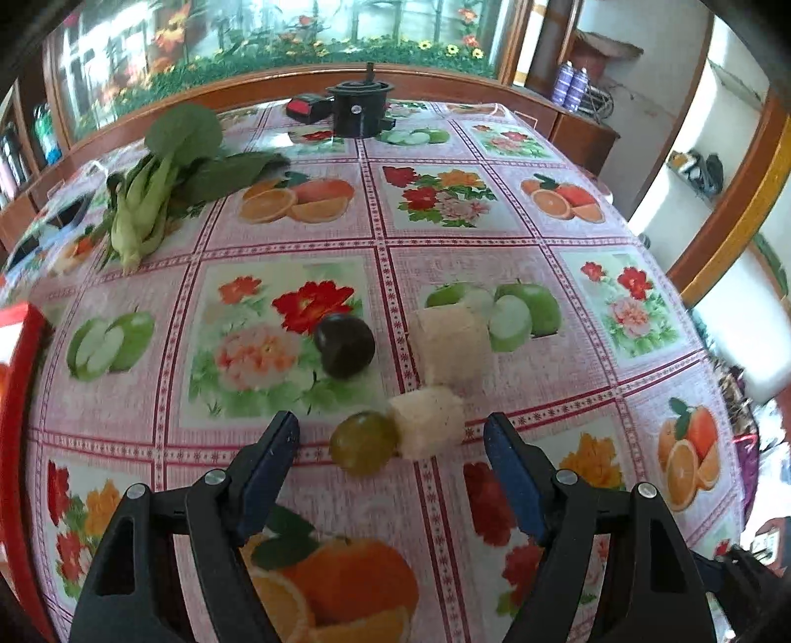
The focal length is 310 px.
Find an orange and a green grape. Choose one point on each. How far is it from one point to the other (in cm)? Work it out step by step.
Orange: at (350, 581), depth ~ 8.9 cm
Green grape: at (364, 440), depth ~ 10.4 cm
Gap in the image plane ~ 5.8 cm
Depth gap = 10.4 - 8.9 = 1.5 cm
Total distance = sqrt(gap in the image plane**2 + depth gap**2) = sqrt(5.8**2 + 1.5**2) = 6.0 cm
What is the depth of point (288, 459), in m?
0.102
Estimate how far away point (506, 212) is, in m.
0.219
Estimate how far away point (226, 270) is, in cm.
16.1
